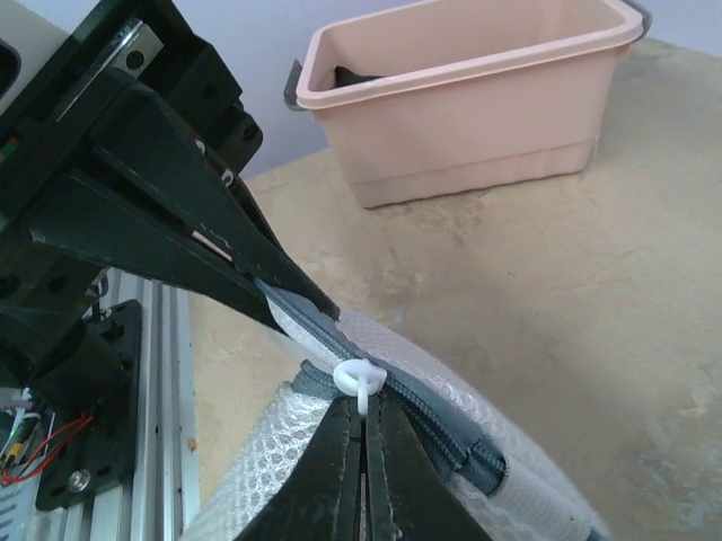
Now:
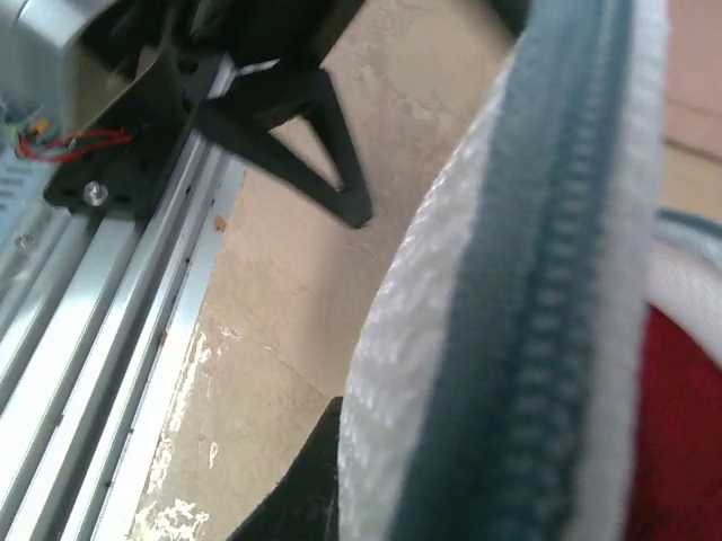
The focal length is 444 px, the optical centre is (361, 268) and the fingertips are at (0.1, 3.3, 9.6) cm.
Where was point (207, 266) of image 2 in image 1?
[195, 488]
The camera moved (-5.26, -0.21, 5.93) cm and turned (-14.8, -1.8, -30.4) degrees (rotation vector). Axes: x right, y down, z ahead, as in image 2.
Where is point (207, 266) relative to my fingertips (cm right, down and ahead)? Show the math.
In image 1: (195, 488)
Lens distortion: small
Without the rotation = (195, 488) rotated by (14.8, 1.8, 30.4) degrees = (166, 263)
Disparity in x = 166 − 207 = -41 px
Pixels from centre = 166 − 361 = -195 px
Depth = (focal length × move right − pixels from centre × move ahead) ÷ disparity = (444 × (-5.26) − (-195) × 5.93) ÷ (-41) = (-2335.44 − (-1156.35)) ÷ (-41) = -1179.09 ÷ (-41) = 28.8 cm
Right of the camera = (x − centre x) × depth ÷ focal length = (207 − 361) × 28.8 ÷ 444 = -10.0 cm
Down from the camera = (y − centre y) × depth ÷ focal length = (266 − 268) × 28.8 ÷ 444 = -0.1 cm
From the fingertips = (right, down, depth) − fingertips = (-10.0, -0.1, 28.8) − (0.1, 3.3, 9.6) = (-10.1, -3.4, 19.2) cm
If I closed now, would that point be between the fingertips? no
